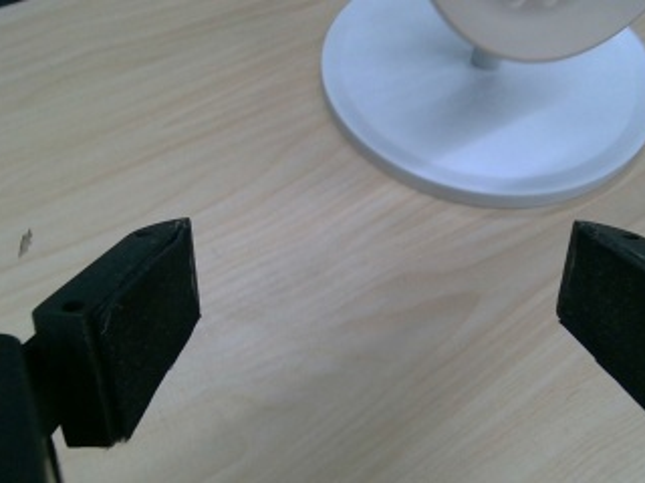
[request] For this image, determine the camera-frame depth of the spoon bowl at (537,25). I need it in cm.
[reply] It's roughly 20.3 centimetres from the lens.
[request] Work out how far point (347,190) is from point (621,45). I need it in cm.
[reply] Best guess: 20.9 centimetres.
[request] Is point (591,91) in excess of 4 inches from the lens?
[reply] yes
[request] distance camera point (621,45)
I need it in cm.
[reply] 27.3 centimetres, roughly.
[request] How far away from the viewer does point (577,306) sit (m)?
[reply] Estimated at 0.092 metres.
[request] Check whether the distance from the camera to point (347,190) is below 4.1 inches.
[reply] no
